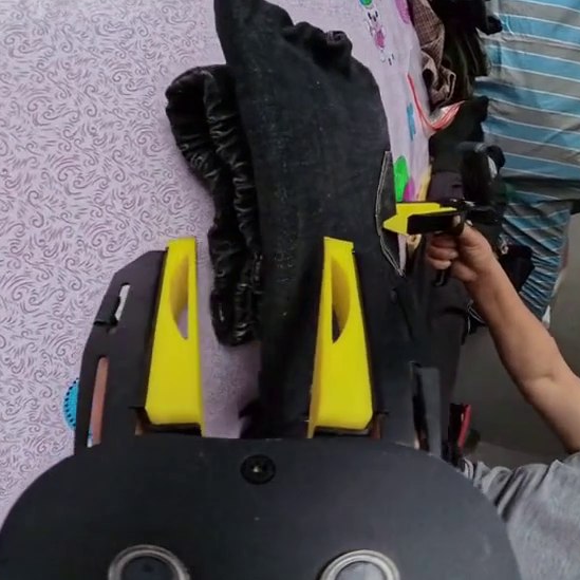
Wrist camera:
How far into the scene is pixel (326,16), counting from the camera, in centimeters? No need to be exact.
The distance from the camera to pixel (326,16) is 31 cm.
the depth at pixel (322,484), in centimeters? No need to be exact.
Pixel (322,484) has a depth from the camera of 5 cm.
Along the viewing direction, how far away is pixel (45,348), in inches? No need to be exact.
The camera sees pixel (45,348) at a depth of 6 in.
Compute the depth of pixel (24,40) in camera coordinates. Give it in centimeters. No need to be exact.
Pixel (24,40) is at a depth of 8 cm.
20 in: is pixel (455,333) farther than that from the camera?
yep
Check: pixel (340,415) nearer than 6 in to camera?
yep
